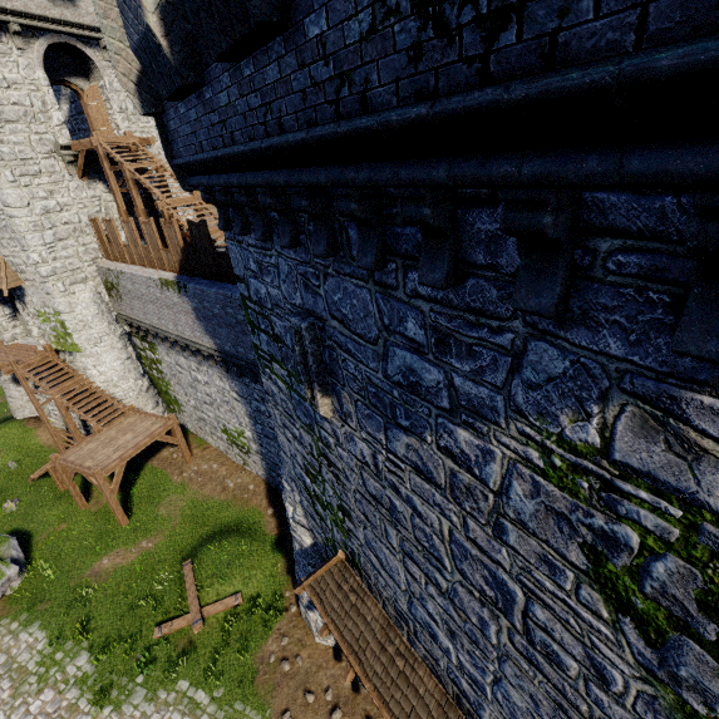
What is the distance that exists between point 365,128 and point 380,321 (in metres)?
2.20

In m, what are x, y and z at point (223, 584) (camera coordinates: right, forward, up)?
(-5.03, 15.39, -8.36)

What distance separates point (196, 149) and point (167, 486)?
717 inches

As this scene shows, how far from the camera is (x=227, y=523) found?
1813 centimetres

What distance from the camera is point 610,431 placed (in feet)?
9.07

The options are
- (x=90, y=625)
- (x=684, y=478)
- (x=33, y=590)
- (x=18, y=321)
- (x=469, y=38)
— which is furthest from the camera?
(x=18, y=321)

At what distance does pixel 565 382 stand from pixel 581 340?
0.37 meters

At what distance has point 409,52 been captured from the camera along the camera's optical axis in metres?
2.43

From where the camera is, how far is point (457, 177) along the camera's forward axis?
255 cm

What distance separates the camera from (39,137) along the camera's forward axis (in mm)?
18188

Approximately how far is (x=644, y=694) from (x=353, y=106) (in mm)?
5367

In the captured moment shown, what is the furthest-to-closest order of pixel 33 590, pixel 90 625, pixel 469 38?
pixel 33 590 > pixel 90 625 > pixel 469 38

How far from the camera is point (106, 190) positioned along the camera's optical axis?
68.9 ft

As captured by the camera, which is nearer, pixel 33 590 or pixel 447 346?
pixel 447 346

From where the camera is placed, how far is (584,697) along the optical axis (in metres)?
4.07

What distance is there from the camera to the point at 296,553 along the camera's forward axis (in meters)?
13.1

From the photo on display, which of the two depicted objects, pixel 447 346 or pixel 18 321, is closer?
pixel 447 346

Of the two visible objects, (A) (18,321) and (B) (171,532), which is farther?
(A) (18,321)

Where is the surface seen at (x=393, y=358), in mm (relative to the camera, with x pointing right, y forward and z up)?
(412, 4773, 22)

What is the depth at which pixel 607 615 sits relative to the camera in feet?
11.2

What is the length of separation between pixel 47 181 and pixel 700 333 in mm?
24532

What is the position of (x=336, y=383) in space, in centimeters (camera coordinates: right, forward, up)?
(-35, 644, -37)

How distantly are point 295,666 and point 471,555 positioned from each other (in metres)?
11.4
